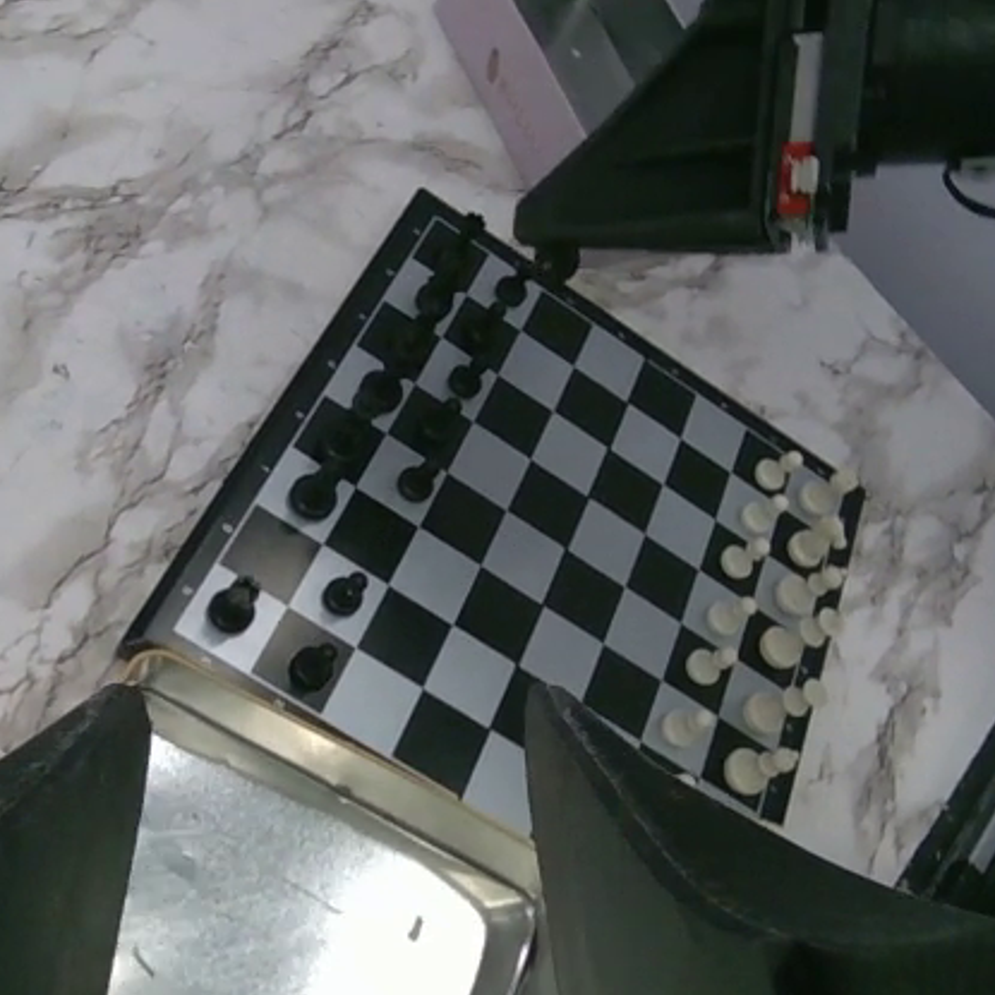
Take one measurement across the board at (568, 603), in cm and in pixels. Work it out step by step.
Physical span ≈ 28.2 cm
Edges: (272, 414), (801, 752)
Span in pixels = √((801 - 272)² + (752 - 414)²) = 628 px
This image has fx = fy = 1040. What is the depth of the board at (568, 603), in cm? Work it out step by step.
Distance = focal length · physical span / span in pixels = 1040 · 28.2 / 628 = 46.7 cm
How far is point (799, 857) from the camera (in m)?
0.09
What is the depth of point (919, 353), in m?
0.64
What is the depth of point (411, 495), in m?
0.44
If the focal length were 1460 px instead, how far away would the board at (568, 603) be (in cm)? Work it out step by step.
Distance = focal length · physical span / span in pixels = 1460 · 28.2 / 628 = 65.6 cm
